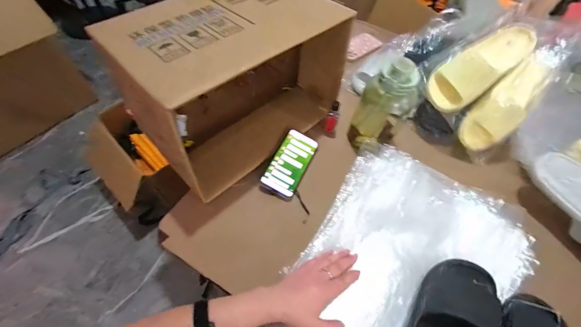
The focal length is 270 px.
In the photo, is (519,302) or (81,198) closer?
(519,302)

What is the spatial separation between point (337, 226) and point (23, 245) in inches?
54.80

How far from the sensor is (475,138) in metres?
0.63

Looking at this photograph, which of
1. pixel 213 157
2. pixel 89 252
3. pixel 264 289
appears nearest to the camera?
pixel 264 289

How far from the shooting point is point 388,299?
467mm

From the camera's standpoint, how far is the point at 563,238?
59.2 centimetres

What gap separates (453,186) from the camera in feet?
1.84

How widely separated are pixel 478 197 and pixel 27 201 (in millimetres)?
1752

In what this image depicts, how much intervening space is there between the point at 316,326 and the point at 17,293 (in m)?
1.32

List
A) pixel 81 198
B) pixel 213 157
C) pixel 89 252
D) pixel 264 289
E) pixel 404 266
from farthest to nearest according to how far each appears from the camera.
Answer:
pixel 81 198 → pixel 89 252 → pixel 213 157 → pixel 404 266 → pixel 264 289

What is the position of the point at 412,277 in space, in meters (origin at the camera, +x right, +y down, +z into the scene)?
(0.222, 0.207, 0.492)

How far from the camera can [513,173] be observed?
2.225ft

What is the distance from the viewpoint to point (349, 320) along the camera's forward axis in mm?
440

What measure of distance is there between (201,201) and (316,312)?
29.2cm

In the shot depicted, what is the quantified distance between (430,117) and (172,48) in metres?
0.63

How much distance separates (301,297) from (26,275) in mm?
1296

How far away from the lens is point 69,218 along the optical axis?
121.8 cm

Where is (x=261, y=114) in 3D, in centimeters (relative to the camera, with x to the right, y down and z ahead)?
(-7.2, -12.2, 66.9)

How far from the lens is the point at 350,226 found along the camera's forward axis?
0.52 m

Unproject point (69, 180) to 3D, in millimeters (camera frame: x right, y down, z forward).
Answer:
(-1061, 82, 1301)

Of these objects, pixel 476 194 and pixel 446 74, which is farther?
pixel 446 74

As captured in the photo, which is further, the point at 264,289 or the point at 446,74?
the point at 446,74

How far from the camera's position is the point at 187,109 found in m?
0.67
